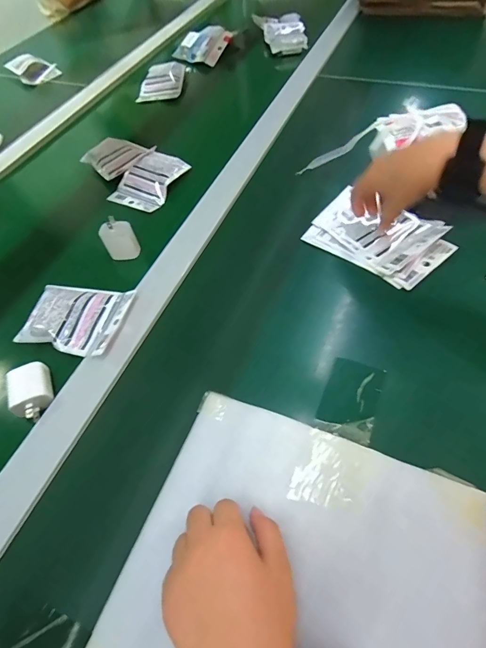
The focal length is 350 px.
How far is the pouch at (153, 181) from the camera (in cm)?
60.1
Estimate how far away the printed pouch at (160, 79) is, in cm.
80.3
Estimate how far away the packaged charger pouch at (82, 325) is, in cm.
44.4
